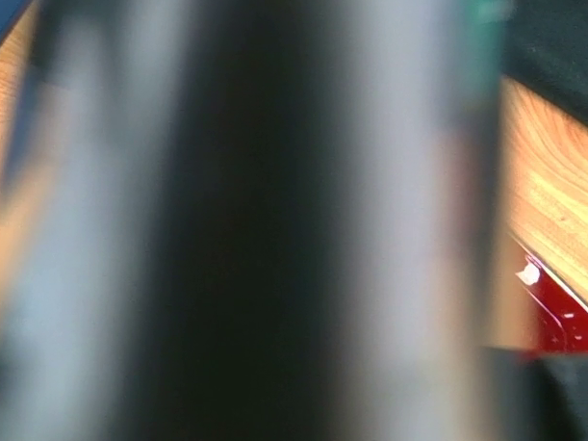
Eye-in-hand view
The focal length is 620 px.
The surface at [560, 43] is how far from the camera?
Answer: 29.7 cm
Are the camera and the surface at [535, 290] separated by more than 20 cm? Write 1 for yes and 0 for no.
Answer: 1
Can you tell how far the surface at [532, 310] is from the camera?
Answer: 29.2 cm
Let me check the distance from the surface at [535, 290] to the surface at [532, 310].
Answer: 0.9 cm
